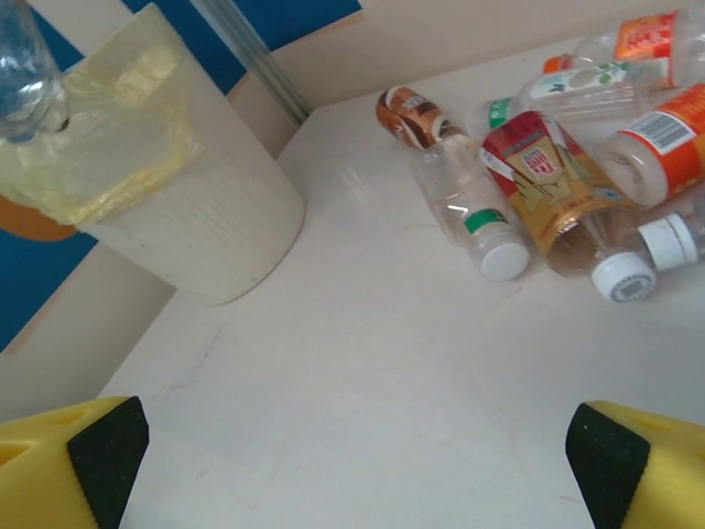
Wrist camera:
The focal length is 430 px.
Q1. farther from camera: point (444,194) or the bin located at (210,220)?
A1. bin located at (210,220)

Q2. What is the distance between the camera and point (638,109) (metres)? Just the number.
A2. 0.339

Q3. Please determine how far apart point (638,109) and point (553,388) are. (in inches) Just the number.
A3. 9.2

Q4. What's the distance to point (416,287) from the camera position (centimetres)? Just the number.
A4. 40.5

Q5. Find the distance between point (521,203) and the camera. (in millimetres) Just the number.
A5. 319

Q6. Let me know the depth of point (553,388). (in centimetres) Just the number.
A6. 28.0

